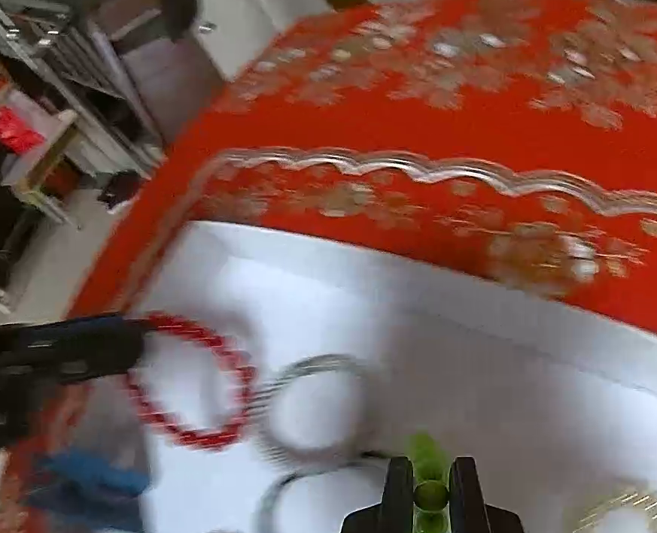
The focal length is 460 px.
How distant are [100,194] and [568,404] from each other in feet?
9.02

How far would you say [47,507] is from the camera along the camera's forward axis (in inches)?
6.93

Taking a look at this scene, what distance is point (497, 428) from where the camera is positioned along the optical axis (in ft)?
0.52

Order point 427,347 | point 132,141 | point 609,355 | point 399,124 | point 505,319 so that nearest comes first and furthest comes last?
point 609,355 → point 505,319 → point 427,347 → point 399,124 → point 132,141

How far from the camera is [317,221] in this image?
272 mm

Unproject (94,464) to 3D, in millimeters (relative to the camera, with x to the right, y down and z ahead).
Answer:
(-118, 87, 190)

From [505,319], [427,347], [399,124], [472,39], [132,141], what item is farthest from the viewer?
[132,141]

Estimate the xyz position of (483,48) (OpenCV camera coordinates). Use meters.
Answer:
(0.108, -0.172, 0.314)

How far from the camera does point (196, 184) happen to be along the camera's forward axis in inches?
14.56

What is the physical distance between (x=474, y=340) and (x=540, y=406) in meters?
0.04

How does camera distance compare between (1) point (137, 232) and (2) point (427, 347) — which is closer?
(2) point (427, 347)

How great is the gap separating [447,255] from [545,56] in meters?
0.19

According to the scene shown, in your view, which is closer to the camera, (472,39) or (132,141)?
(472,39)

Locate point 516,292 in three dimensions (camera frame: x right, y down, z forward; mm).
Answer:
(65, 8, 152)

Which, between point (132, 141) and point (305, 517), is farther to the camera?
point (132, 141)

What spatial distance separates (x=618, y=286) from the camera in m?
0.17

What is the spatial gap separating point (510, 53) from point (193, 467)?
0.33 m

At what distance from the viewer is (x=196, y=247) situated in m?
0.28

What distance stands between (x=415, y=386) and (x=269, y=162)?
21.3cm

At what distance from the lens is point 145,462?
0.755 ft

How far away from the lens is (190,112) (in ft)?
3.02

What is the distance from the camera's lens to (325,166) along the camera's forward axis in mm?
301

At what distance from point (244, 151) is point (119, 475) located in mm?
253
